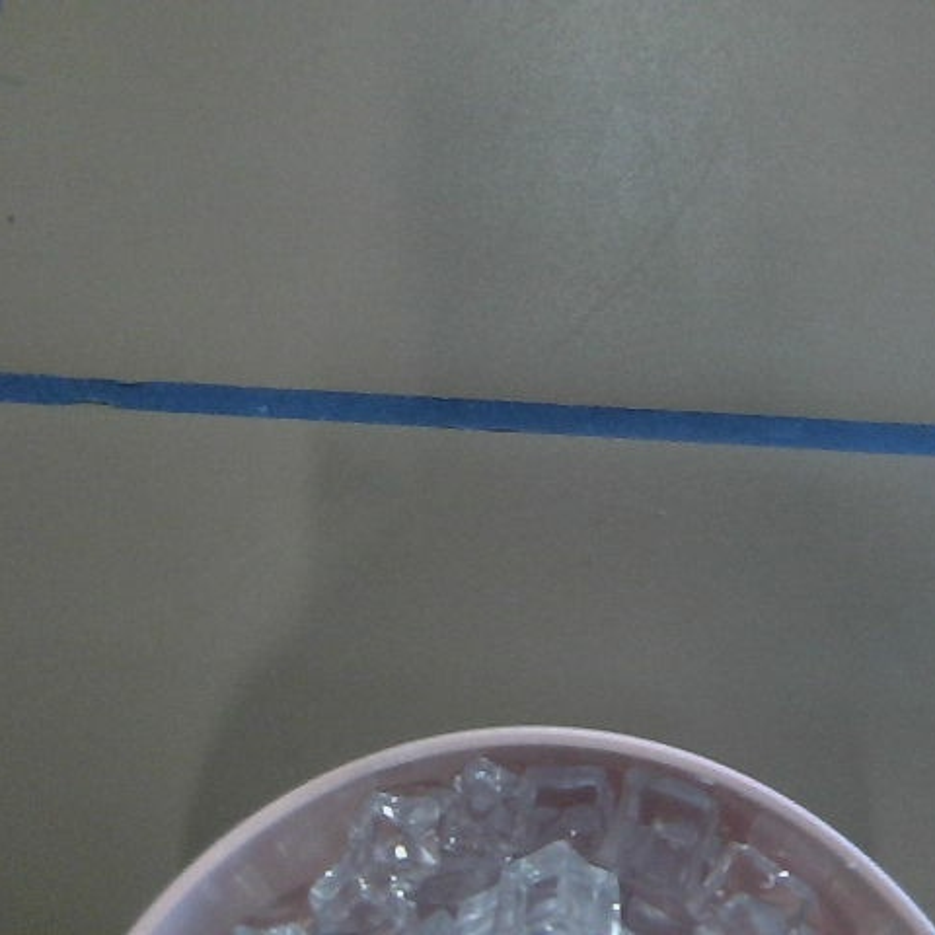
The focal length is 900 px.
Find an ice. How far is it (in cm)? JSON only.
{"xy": [567, 799], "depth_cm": 22.7}
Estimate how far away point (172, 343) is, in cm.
29.7
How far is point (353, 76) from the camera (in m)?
0.308
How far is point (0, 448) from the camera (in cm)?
29.3
